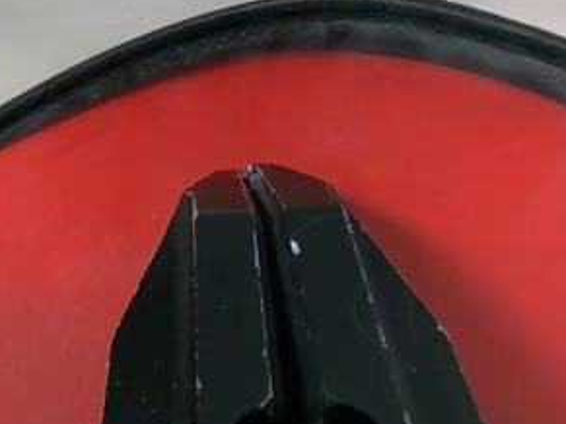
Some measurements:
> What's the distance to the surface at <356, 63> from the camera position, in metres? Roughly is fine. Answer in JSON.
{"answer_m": 0.12}
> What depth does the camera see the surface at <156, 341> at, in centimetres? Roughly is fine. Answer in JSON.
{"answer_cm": 7}
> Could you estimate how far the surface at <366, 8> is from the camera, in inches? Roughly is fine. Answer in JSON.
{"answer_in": 5}
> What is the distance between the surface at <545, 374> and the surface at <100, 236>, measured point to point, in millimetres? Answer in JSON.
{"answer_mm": 58}
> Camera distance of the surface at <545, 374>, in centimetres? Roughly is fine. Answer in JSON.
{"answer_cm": 10}
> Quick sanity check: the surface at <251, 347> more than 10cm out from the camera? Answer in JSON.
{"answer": false}
